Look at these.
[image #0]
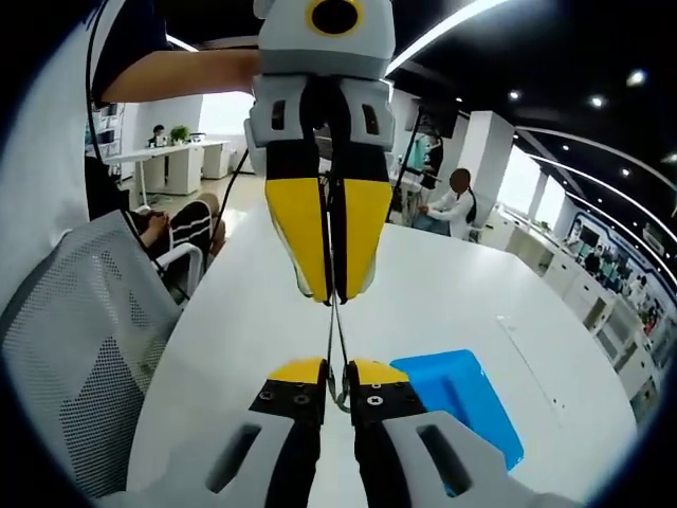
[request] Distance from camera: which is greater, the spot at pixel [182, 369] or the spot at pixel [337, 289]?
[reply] The spot at pixel [182, 369].
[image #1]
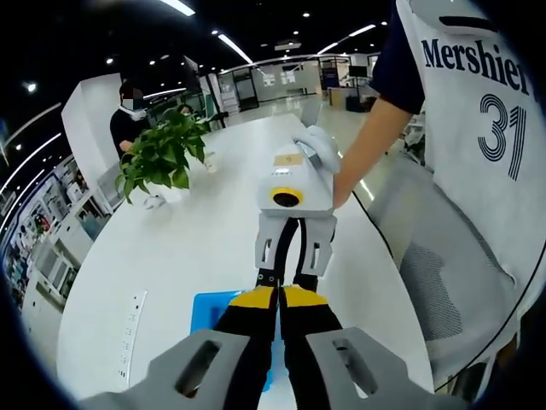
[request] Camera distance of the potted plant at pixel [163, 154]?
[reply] Approximately 17.9 inches.
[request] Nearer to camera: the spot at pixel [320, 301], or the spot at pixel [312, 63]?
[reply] The spot at pixel [320, 301].
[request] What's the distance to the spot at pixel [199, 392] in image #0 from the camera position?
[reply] Approximately 6.5 inches.
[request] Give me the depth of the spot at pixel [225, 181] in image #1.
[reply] Approximately 26.9 inches.
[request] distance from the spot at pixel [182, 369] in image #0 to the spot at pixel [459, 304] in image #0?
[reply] Approximately 18.9 inches.
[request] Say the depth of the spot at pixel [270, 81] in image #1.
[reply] Approximately 210.9 inches.
